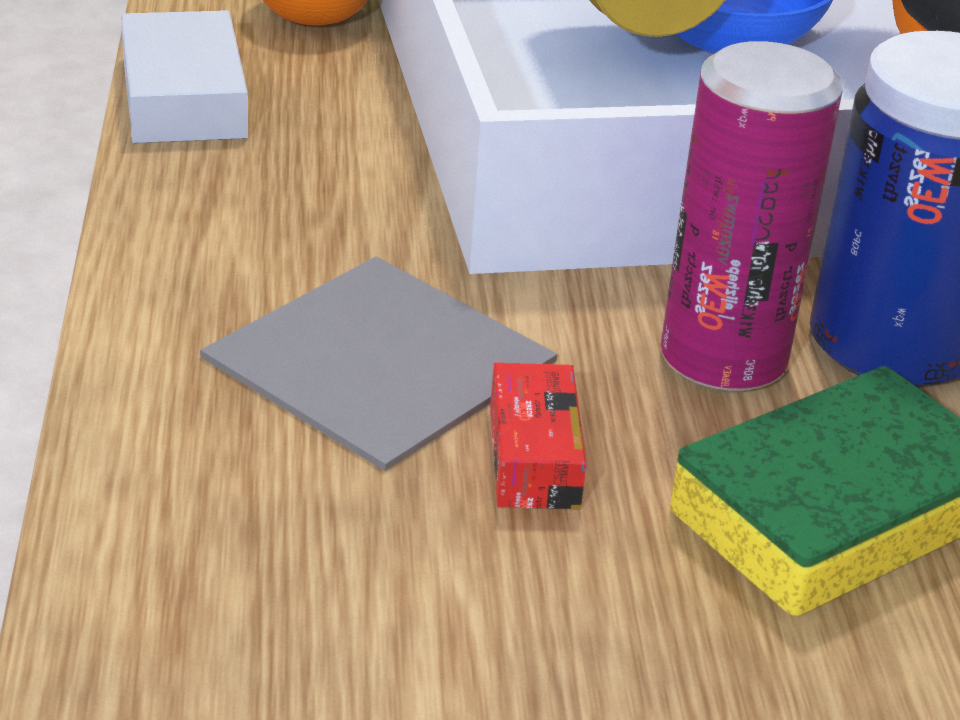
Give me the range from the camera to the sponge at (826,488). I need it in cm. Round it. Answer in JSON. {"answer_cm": 65}
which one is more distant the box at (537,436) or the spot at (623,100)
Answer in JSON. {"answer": "spot at (623,100)"}
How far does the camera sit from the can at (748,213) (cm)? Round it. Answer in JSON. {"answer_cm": 69}
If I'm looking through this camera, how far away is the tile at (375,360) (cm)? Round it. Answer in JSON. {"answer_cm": 74}
